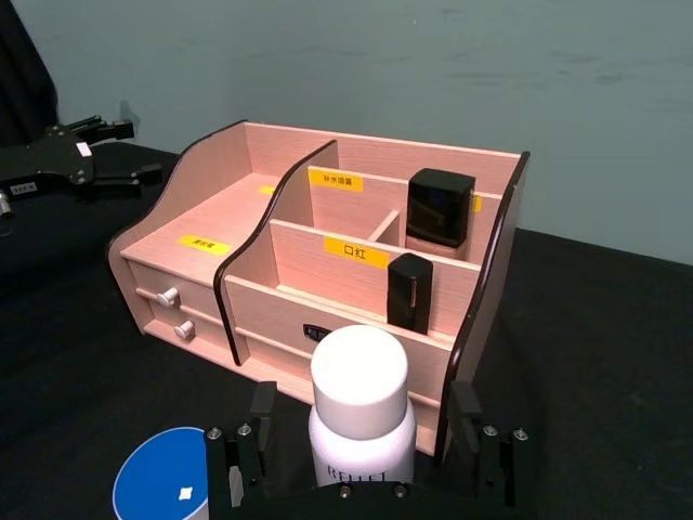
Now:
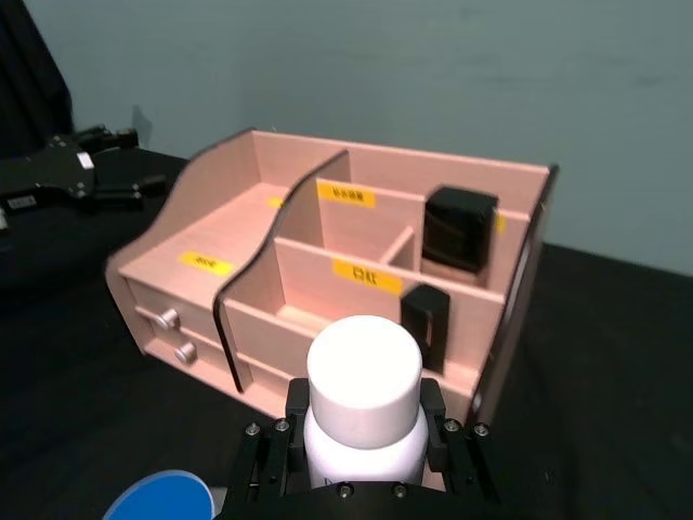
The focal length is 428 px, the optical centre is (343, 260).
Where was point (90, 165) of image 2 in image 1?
[88, 154]
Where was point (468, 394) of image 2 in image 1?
[449, 350]
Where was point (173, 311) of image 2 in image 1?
[174, 289]
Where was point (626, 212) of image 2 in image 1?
[594, 198]
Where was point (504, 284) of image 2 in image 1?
[481, 255]
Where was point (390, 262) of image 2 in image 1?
[377, 239]
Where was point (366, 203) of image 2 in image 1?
[354, 187]
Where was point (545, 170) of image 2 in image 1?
[516, 156]
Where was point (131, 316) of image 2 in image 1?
[132, 297]
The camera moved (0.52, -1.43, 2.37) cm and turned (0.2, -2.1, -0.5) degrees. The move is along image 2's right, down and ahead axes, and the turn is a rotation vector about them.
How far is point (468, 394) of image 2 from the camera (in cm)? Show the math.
Same point in image 1: (449, 350)
Lens distortion: small
With the camera's turn undone = (449, 350) rotated by (-0.2, 2.1, 0.5) degrees = (465, 353)
Parallax in y = 353 - 394 = -41 px
Pixels from centre = 353 - 260 = 93 px
Depth = (focal length * move down - pixels from centre * move ahead) / parallax = (428 * (-1.43) - 93 * 2.37) / (-41) = (-612.04 - 220.41) / (-41) = -832.45 / (-41) = 20.3 cm
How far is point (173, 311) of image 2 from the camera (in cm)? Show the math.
Same point in image 1: (174, 289)
Lens distortion: small
With the camera's turn undone = (174, 289) rotated by (-0.2, 2.1, 0.5) degrees = (192, 289)
Parallax in y = 289 - 311 = -22 px
Pixels from centre = 289 - 260 = 29 px
Depth = (focal length * move down - pixels from centre * move ahead) / parallax = (428 * (-1.43) - 29 * 2.37) / (-22) = (-612.04 - 68.73) / (-22) = -680.77 / (-22) = 30.9 cm
